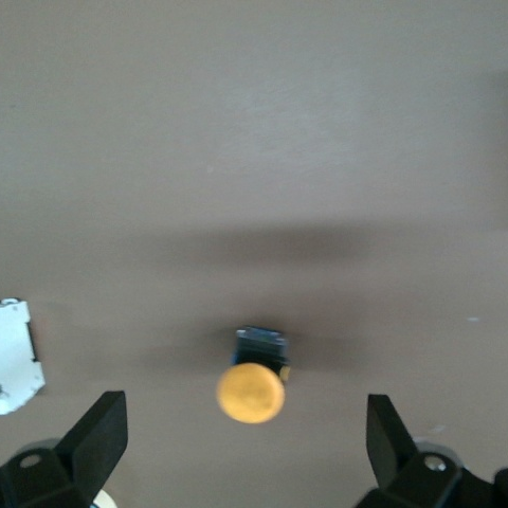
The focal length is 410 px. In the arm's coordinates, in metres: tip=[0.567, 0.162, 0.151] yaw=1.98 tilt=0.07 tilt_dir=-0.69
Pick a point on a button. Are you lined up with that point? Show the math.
Button: at (250, 393)
Spot straight below the gripper: (273, 303)
Offset right in the image: about -0.010 m
Offset up in the image: about -0.036 m
Image right, in the arm's axes = (cos(yaw), sin(yaw)) = (cos(1.98), sin(1.98)) = (-0.398, 0.917)
Image up, in the arm's axes = (-sin(yaw), cos(yaw)) = (-0.917, -0.398)
Move = offset right * image right + offset up * image up = -0.010 * (-0.398, 0.917) + (-0.036) * (-0.917, -0.398) = (0.037, 0.005) m
Goal = tip + move = (0.567, 0.162) + (0.037, 0.005) = (0.604, 0.167) m
Length of the move = sqrt(0.037^2 + 0.005^2) = 0.037 m
Lined up (within 0.02 m)? 0.037 >= 0.02, so no
